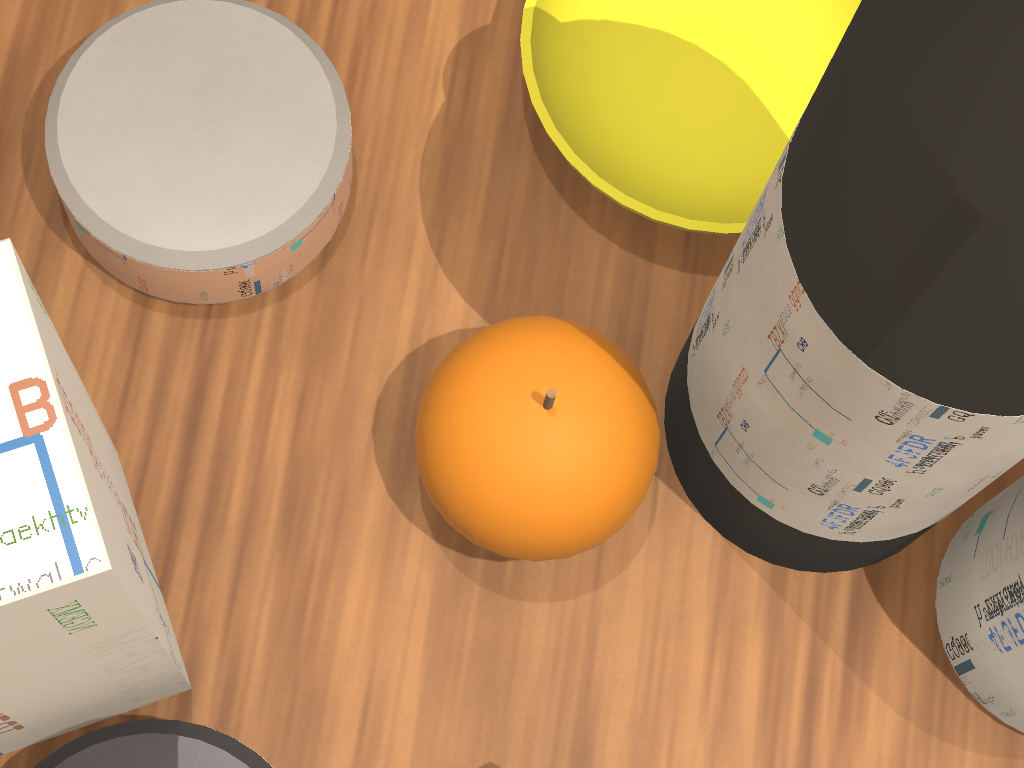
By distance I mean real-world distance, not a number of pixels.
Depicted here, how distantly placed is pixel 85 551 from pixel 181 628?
6.31 inches

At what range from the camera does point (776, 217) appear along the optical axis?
37.4 cm

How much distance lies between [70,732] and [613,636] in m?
0.149

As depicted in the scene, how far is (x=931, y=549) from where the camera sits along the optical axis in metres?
0.512

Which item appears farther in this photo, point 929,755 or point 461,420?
point 929,755

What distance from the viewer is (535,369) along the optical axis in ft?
1.498

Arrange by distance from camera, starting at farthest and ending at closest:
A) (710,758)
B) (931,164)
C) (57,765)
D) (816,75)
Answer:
1. (816,75)
2. (710,758)
3. (57,765)
4. (931,164)

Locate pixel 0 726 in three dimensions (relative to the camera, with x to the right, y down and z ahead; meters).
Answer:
(-0.125, 0.084, 0.437)

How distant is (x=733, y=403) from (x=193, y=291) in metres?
0.161

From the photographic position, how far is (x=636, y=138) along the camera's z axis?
0.540 metres

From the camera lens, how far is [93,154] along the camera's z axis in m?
0.492

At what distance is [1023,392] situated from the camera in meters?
0.346

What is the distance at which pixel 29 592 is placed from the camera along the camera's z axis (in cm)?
33.1

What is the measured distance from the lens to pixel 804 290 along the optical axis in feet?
1.199

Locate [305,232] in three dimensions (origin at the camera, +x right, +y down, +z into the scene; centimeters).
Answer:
(-5.7, -4.2, 49.6)

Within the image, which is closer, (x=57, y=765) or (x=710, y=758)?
(x=57, y=765)

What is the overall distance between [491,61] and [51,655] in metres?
0.246
